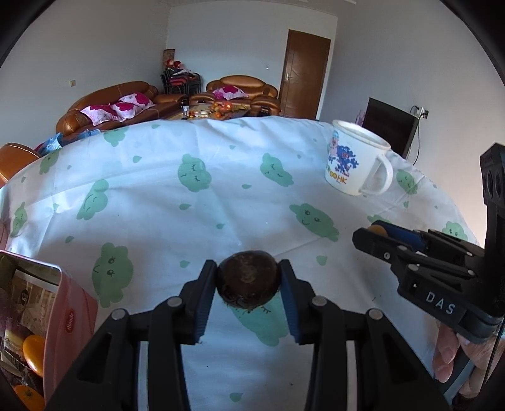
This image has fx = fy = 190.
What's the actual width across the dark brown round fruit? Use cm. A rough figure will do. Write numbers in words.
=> Four centimetres
